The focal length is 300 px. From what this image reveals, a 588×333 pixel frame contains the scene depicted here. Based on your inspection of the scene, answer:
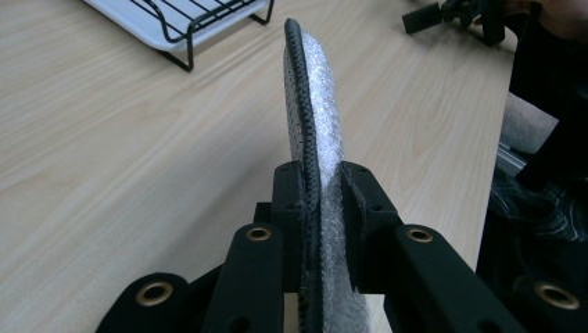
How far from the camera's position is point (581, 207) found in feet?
0.94

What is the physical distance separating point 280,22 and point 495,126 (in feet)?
0.81

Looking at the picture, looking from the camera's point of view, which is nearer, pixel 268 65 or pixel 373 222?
pixel 373 222

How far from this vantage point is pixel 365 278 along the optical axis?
8.0 centimetres

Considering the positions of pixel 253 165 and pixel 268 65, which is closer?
pixel 253 165

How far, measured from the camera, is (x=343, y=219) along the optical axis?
91mm

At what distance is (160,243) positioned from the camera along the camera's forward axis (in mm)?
165

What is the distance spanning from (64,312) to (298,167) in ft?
0.43

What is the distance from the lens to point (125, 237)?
162 millimetres

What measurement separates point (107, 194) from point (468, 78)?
376 mm

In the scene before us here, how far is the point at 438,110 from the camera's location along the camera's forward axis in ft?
0.98

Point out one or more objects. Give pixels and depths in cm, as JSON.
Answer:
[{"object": "insole", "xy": [315, 117], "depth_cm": 11.1}]

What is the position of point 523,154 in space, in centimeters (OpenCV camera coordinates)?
(112.7, -5.5, 145.2)

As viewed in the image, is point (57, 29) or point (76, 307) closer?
point (76, 307)

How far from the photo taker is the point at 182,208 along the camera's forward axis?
7.04 inches

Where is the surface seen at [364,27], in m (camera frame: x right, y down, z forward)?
(0.084, -0.163, 0.352)

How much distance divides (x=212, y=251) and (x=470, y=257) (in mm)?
178

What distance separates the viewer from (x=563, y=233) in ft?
0.90
